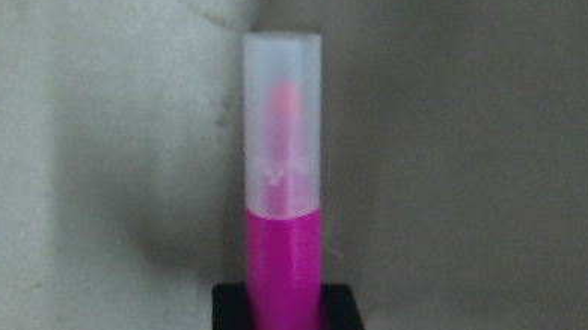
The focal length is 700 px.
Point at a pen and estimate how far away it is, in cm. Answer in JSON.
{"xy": [281, 61], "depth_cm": 13.7}
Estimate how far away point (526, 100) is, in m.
0.150
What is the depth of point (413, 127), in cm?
15.2
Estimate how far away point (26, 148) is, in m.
0.159
